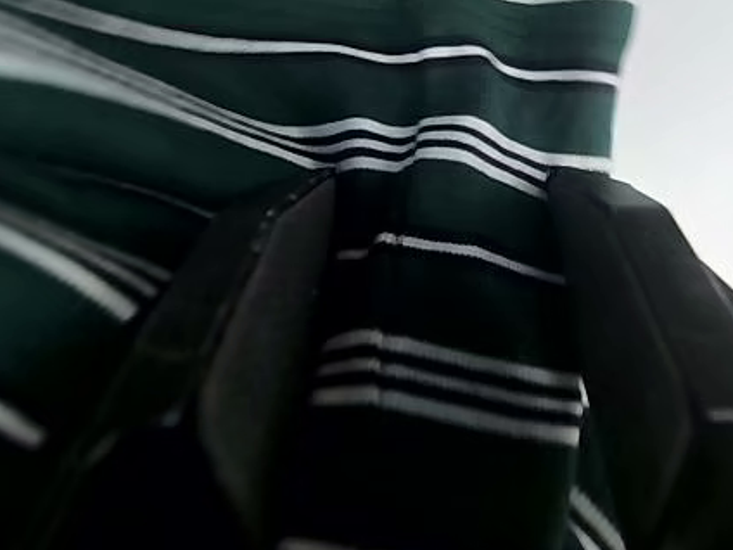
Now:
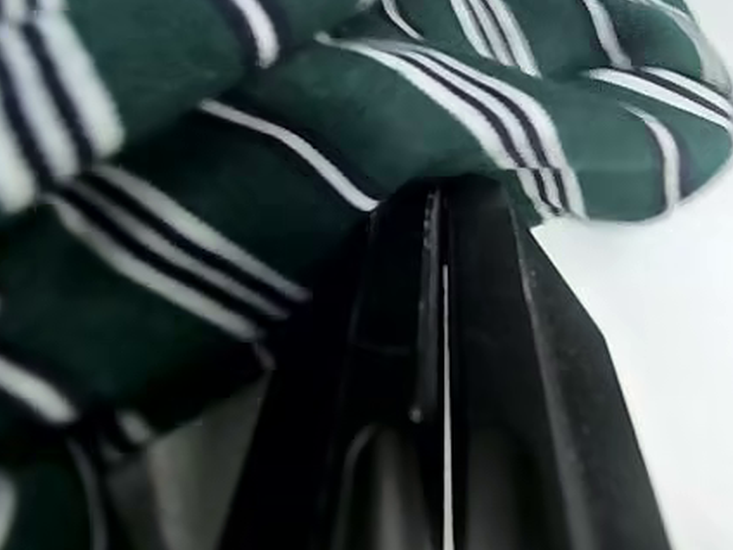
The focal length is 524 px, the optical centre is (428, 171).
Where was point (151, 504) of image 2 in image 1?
out of view
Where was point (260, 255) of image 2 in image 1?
moved
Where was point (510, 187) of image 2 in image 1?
moved
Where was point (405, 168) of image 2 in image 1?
moved
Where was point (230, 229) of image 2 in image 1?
moved
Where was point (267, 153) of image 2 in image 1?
moved
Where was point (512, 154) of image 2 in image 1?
moved
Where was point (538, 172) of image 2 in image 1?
moved
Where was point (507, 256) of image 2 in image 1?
on the gripper
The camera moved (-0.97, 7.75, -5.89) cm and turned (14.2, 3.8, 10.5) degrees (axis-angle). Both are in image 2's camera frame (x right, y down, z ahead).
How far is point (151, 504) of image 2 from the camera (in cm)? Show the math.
In image 1: out of view, so can't triangulate
Depth ≈ 8.4 cm
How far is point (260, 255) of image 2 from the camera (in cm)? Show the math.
In image 1: it moved, so can't triangulate
Depth ≈ 7.7 cm
